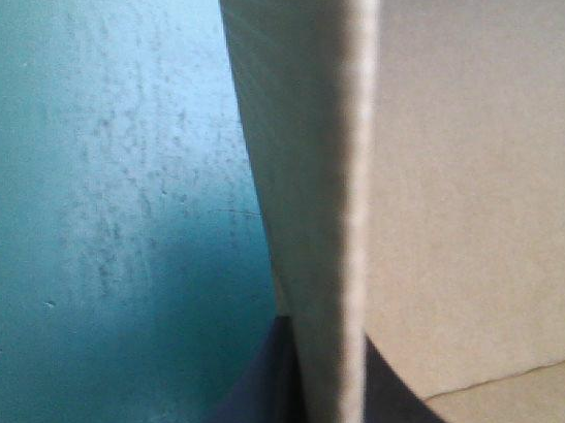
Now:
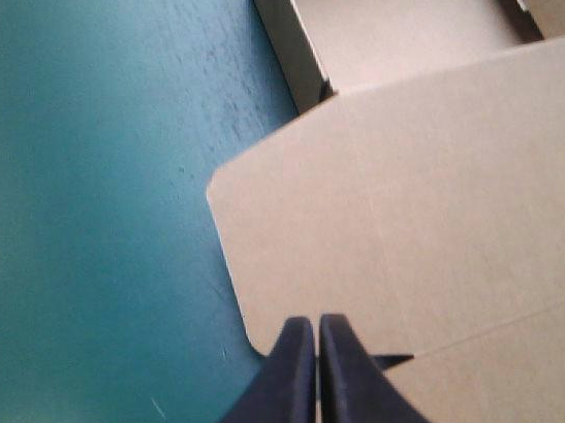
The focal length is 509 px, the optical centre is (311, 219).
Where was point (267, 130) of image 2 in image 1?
[157, 290]
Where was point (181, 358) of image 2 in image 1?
out of view
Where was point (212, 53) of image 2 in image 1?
[107, 132]
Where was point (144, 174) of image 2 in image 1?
out of view
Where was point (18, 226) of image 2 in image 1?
out of view
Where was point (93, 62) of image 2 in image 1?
out of view
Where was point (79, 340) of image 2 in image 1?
out of view
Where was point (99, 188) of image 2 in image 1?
out of view
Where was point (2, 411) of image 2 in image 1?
out of view
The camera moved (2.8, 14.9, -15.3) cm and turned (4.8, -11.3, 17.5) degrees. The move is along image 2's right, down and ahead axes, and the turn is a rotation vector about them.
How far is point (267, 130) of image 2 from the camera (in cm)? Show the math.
Same point in image 1: (157, 290)
Lens distortion: small
With the camera's turn undone = (157, 290) rotated by (-4.8, 11.3, -17.5) degrees = (292, 358)
Disparity in y = 358 - 130 = 228 px
Pixels from centre = 358 - 219 = 139 px
Depth = (focal length × move down - pixels from centre × move ahead) / disparity = (509 × 14.9 - 139 × (-15.3)) / 228 = (7584.1 - (-2126.7)) / 228 = 9710.8 / 228 = 42.6 cm
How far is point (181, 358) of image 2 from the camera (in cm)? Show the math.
Same point in image 1: out of view, so can't triangulate
Estimated depth ≈ 35.8 cm
